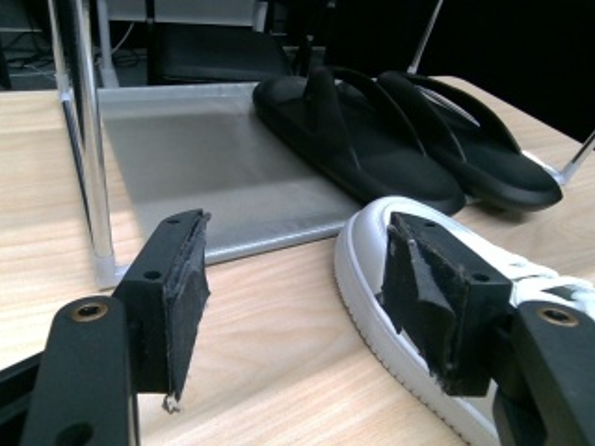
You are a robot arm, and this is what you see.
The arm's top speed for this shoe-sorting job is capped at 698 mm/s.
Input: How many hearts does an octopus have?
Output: An octopus has three hearts.
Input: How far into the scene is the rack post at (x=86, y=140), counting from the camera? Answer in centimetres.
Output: about 17.3 cm
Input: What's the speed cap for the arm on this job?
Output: The arm's speed is capped at 698 mm/s.
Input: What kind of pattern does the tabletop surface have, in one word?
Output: Woodgrain
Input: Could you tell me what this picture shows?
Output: A two-fingered black gripper reaches over a table with a white lace-up shoe, while a pair of black sandals sits behind it, partly on a grey shelf with metal posts.
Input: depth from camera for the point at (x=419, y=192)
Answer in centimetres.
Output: about 32.6 cm
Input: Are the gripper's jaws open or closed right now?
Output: The jaws are open.
